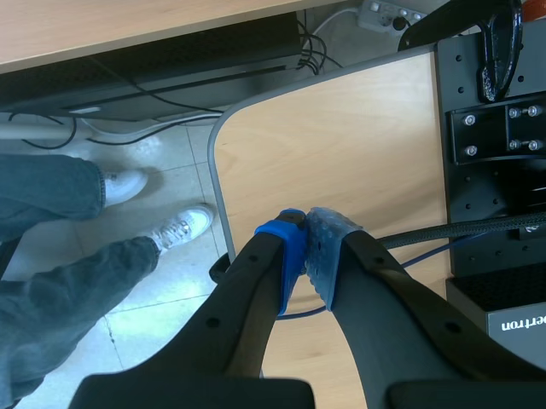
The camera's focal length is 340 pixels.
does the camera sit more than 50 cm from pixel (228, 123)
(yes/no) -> no
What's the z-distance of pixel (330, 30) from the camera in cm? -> 100.2
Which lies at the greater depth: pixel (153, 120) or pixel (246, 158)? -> pixel (153, 120)
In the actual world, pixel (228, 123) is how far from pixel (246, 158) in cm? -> 3.9
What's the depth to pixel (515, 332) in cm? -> 30.7
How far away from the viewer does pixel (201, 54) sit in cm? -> 48.2
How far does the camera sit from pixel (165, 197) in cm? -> 107.2
